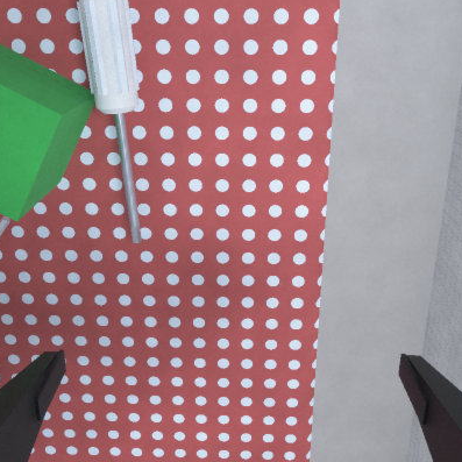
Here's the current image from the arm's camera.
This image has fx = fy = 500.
Sideways distance, fingertips to the screwdriver at column 112, row 72? Give it in metres. No need to be exact. Digits only. Use signs: + is right. -0.06
How far do the arm's fingertips sit from pixel column 28, row 258? Give it in metres. No need to be exact. Digits only. 0.20
Is the gripper going to be short of the screwdriver at column 112, row 72 even after moving 0.2 metres in the direction it points? Return a boolean. false
Relative to my gripper, is pixel column 306, row 184 on the left or the right? right
What left-right and up-down translation of the end effector aligns it with pixel column 68, row 424, leaving depth alone? Give it in metres. No need to be exact. Digits only. Count right and up as positive. (-0.11, -0.17)
In the approach direction, what's the distance between the fingertips and pixel column 306, row 184? Give it in metres. No need to be exact. Digits only. 0.14
how far ahead of the gripper tips is pixel column 68, row 424 along its axis
Give it in metres. No need to be exact. Digits only. 0.15
